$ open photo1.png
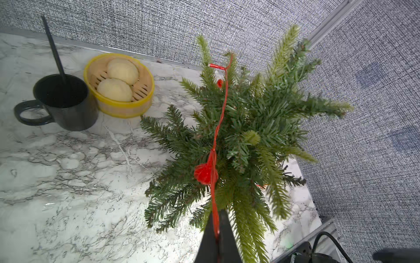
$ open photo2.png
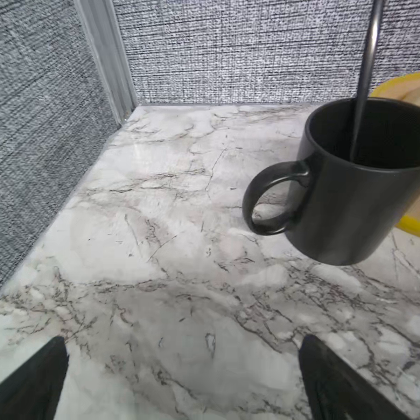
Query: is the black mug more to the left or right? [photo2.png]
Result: right
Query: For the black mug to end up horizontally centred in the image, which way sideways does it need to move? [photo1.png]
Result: right
